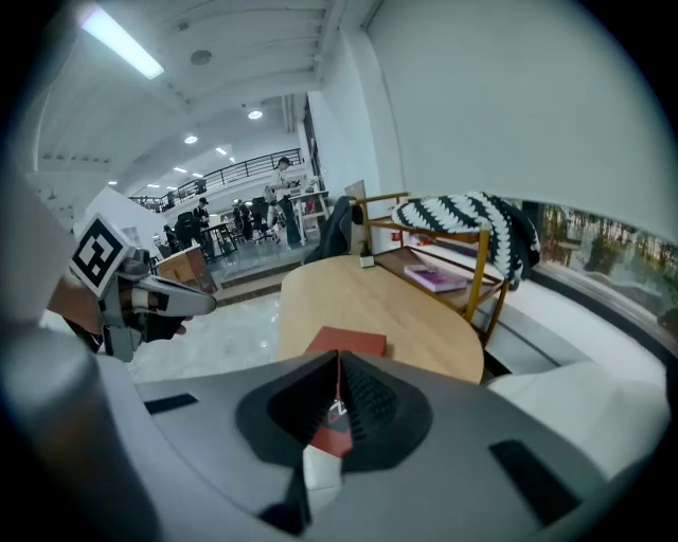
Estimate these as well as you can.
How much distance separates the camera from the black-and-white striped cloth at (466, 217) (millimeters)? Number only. 311
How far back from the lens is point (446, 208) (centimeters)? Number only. 35.0
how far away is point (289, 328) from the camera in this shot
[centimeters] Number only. 47.4
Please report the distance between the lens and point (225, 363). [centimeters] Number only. 96.8
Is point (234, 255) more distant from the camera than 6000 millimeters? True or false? False
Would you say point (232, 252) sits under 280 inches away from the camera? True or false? True
